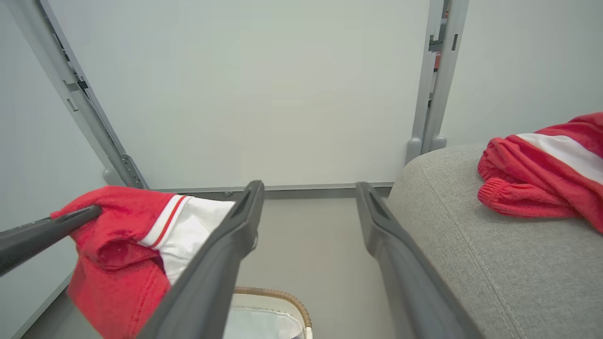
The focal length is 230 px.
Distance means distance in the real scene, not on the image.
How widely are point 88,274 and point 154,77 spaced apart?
62.5cm

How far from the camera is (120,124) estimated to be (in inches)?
29.10

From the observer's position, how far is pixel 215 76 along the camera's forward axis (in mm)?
628

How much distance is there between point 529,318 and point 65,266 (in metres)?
0.893

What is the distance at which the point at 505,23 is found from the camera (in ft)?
1.643

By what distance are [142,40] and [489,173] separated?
800mm

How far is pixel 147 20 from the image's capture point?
56.4 cm

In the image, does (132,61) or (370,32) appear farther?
(132,61)

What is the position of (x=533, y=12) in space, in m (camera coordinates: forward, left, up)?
(0.481, -0.523, 0.353)

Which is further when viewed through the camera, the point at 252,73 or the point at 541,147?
the point at 252,73

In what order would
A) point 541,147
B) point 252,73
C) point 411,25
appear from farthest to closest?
1. point 252,73
2. point 411,25
3. point 541,147

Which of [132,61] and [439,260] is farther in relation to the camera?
[132,61]

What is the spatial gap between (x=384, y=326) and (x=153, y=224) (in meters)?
0.495

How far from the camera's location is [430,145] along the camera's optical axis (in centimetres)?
67.4

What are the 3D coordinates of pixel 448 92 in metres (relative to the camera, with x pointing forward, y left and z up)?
(0.597, -0.388, 0.202)

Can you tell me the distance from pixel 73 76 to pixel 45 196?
0.349 m

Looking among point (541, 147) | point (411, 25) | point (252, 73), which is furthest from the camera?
point (252, 73)

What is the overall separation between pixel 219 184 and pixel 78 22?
592mm

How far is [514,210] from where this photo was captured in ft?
0.778

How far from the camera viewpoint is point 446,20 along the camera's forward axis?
1.715 feet

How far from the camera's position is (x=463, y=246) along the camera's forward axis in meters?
0.259

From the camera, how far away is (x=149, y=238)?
197mm

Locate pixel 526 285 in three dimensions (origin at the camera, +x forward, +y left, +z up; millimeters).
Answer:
(199, -205, -105)
